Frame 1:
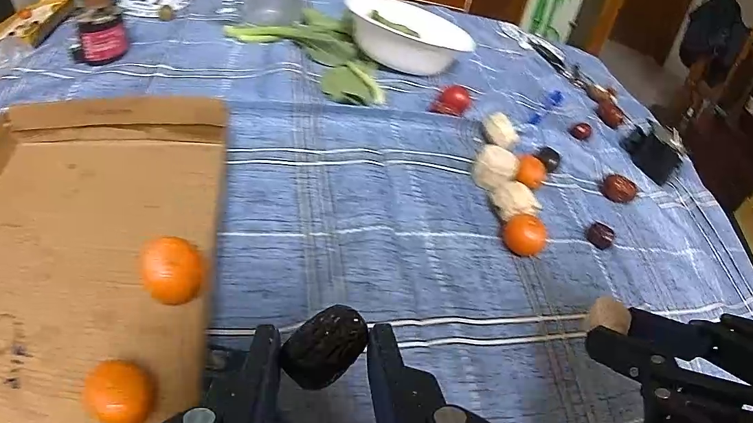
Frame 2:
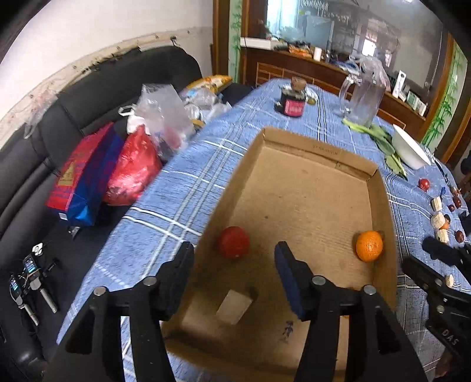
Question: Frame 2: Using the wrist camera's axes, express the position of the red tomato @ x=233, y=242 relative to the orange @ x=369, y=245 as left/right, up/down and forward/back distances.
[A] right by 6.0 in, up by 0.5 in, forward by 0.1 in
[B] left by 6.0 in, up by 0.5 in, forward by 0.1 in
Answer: [B] left by 6.0 in, up by 0.5 in, forward by 0.1 in

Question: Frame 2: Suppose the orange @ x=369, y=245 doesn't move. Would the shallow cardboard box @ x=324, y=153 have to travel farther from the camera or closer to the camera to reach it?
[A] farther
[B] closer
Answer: [B] closer

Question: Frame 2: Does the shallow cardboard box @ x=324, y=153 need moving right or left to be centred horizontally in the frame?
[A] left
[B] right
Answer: [A] left

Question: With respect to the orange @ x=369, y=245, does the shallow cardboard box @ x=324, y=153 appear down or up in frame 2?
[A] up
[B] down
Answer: [A] up

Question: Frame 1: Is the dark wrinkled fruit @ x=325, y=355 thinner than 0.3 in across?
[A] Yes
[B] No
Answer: [B] No

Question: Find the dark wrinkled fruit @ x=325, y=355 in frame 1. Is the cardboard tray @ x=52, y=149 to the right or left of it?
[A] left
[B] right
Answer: [A] left

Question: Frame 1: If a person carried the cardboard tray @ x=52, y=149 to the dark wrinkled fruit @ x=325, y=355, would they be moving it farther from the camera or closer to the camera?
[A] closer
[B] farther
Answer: [A] closer

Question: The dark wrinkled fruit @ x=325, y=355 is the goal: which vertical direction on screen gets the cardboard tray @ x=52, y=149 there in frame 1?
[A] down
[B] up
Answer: [A] down

